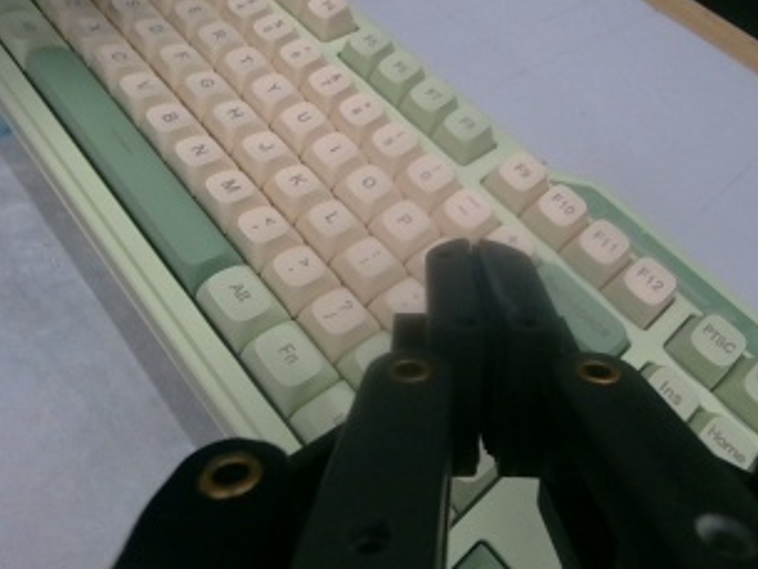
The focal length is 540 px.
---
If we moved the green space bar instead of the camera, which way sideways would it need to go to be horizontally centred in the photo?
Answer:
Right.
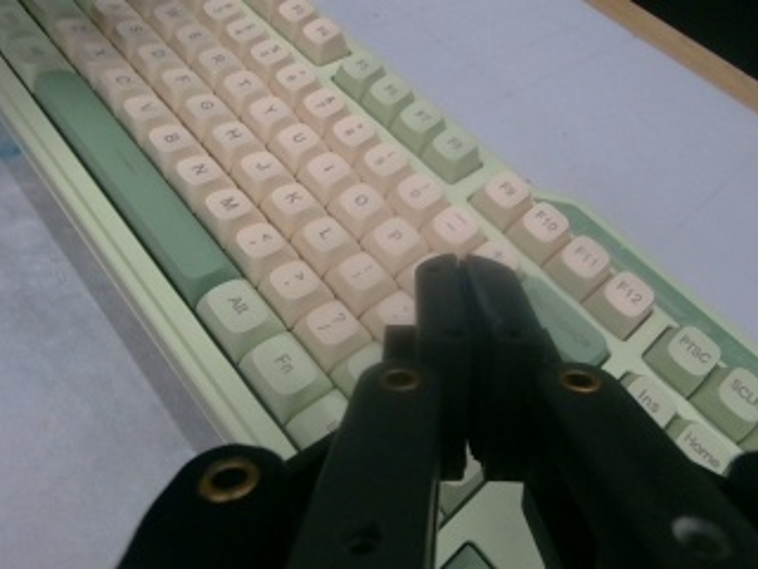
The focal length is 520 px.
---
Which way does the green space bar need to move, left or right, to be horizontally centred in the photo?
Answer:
Right.
